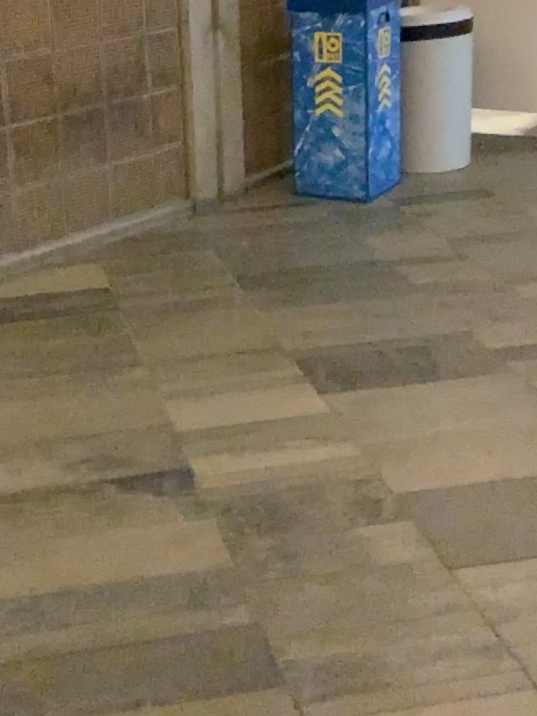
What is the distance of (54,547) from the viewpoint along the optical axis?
10.6ft

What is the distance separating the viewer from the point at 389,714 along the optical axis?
2.63 m

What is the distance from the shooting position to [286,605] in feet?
9.82

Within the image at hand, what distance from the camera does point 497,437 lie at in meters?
3.72

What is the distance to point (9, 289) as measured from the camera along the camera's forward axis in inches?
190

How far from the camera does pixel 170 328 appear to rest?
4.50m

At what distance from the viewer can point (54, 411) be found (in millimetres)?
3927

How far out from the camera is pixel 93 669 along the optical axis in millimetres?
2783
